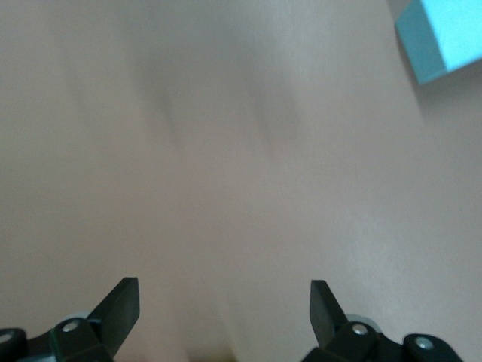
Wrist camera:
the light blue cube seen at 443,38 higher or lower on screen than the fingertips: Higher.
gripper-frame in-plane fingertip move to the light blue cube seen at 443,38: Right 15.4 cm and up 16.2 cm.
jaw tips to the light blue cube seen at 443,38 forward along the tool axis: 5.8 cm.
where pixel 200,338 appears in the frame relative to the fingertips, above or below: Below.
